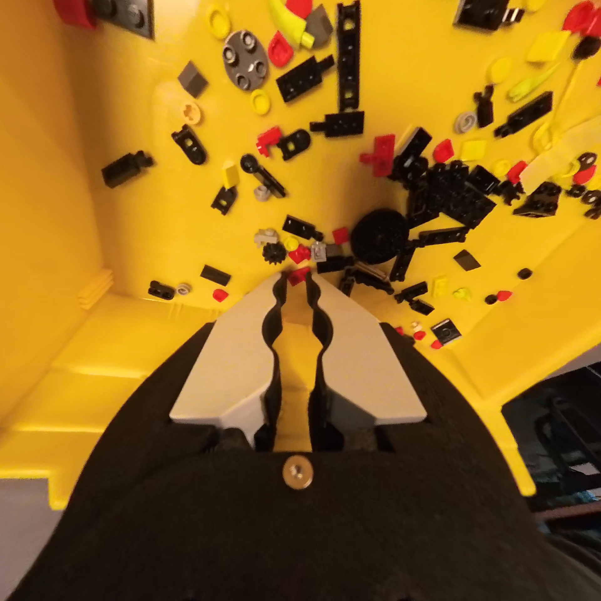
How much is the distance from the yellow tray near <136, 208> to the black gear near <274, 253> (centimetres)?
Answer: approx 7.0 cm
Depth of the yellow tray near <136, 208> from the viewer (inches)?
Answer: Approximately 4.8 in.
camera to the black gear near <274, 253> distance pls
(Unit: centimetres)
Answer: About 13.8 cm from the camera.
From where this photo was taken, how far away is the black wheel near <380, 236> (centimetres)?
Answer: That's 13.9 cm.
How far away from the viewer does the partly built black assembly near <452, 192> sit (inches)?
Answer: About 4.9 in.
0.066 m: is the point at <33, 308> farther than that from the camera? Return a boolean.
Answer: True
